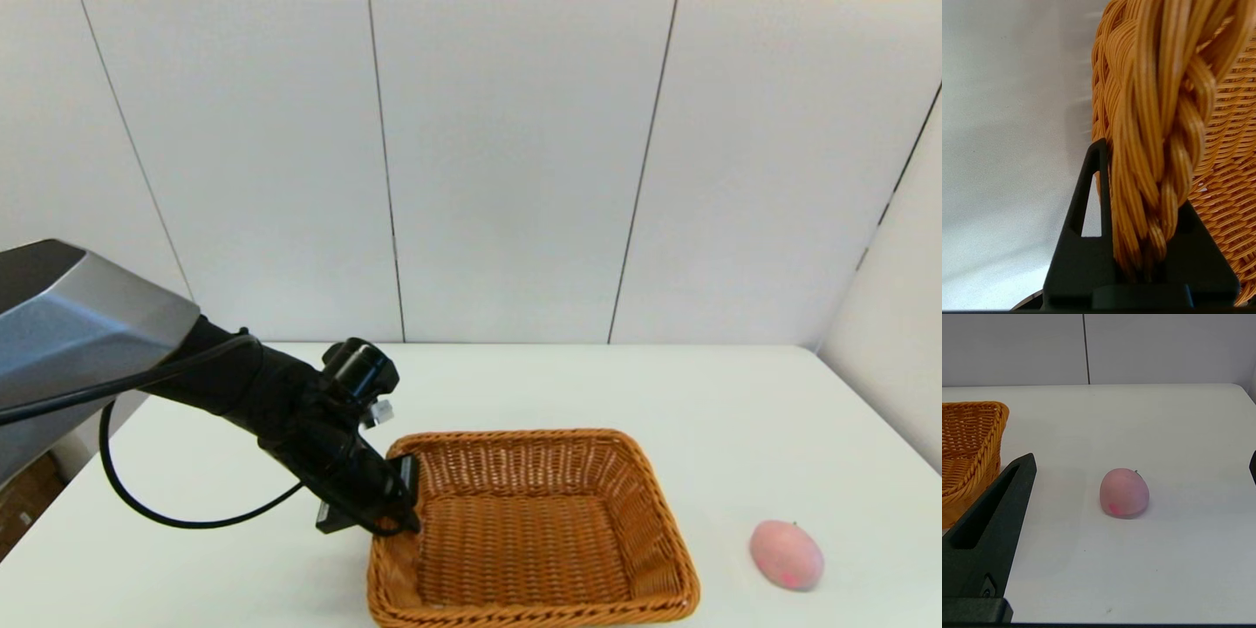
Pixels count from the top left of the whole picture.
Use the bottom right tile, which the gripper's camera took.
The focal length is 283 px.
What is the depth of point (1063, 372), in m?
0.669
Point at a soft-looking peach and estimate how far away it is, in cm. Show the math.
Pixel: (1124, 492)
Opposite edges: (1099, 493), (1149, 493)
Span in the image = 1149 - 1099 = 50 px
Real span: about 6.2 cm
Depth = focal length * real span / span in the image = 283 * 6.2 / 50 = 35.1 cm
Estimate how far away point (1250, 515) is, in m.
0.352
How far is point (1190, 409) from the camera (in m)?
0.579
